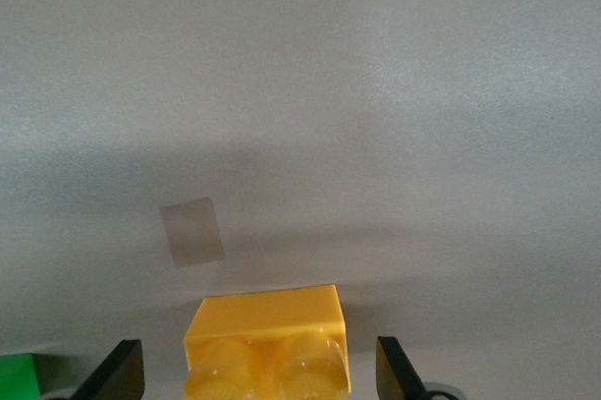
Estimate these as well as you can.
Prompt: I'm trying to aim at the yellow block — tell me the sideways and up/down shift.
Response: 0.2 inches to the right; 0.2 inches up

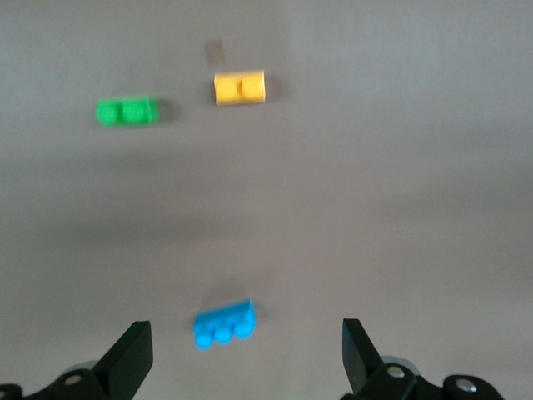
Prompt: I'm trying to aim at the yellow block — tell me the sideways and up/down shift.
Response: 1.1 inches to the left; 7.3 inches up

